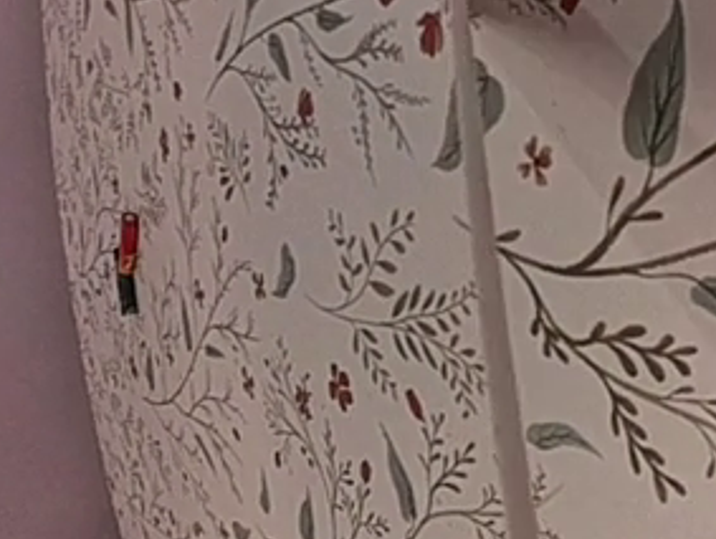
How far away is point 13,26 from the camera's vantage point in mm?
815

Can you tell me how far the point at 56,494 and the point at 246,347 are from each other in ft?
1.829

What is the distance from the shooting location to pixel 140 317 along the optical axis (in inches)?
21.16

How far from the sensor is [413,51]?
21.9 centimetres

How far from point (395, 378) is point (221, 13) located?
0.170 meters

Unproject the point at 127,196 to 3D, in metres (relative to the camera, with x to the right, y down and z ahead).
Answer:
(-0.141, -0.042, 0.516)

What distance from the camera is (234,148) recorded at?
13.47 inches

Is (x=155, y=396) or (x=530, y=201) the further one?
(x=155, y=396)

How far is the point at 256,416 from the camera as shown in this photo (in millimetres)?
371

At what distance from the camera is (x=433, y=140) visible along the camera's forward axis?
0.713ft

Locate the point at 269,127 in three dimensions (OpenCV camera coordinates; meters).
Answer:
(-0.033, -0.050, 0.309)

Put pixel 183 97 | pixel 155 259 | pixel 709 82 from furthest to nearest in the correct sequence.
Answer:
pixel 155 259 → pixel 183 97 → pixel 709 82

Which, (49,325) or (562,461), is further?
(49,325)

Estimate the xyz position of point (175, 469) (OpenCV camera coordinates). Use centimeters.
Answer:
(-11.8, 12.6, 53.4)

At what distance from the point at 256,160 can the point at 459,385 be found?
136 mm

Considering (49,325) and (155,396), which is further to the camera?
(49,325)

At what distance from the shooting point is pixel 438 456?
0.242 m

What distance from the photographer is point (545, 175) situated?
0.594 feet

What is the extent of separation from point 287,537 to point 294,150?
17.6cm

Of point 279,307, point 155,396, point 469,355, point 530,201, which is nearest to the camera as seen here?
point 530,201

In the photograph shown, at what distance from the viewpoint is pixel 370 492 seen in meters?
0.286

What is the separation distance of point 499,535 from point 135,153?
0.342 m

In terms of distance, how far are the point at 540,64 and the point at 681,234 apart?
0.050 metres
